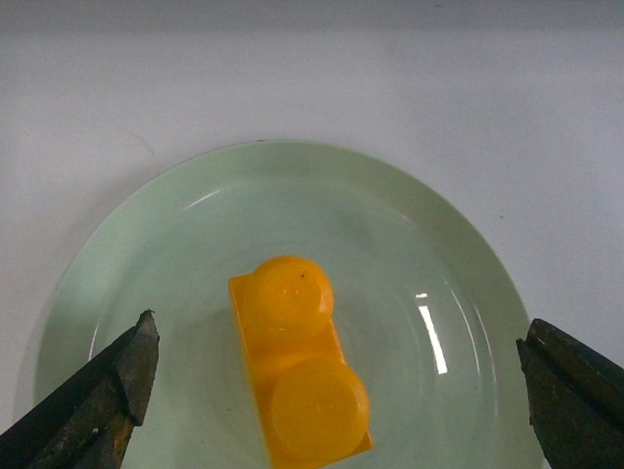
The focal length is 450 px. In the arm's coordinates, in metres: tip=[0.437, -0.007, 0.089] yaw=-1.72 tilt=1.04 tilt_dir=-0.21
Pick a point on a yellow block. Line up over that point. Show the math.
Yellow block: pixel (300, 370)
Going straight down, the gripper lands at: (323, 367)
Error right in the picture ≈ -0.006 m
Error up in the picture ≈ 0.000 m
Picture right, in the arm's axes = (cos(yaw), sin(yaw)) = (cos(-1.72), sin(-1.72)) = (-0.149, -0.989)
Picture up, in the arm's axes = (-sin(yaw), cos(yaw)) = (0.989, -0.149)
Move = error right × picture right + error up × picture up = -0.006 × (-0.149, -0.989) + 0.000 × (0.989, -0.149) = (0.001, 0.006) m
New position = tip + move = (0.437, -0.007) + (0.001, 0.006) = (0.438, -0.001) m
Distance to move = √(0.001² + 0.006²) = 0.006 m
Lined up already (within 0.02 m)? 0.006 < 0.02, so yes
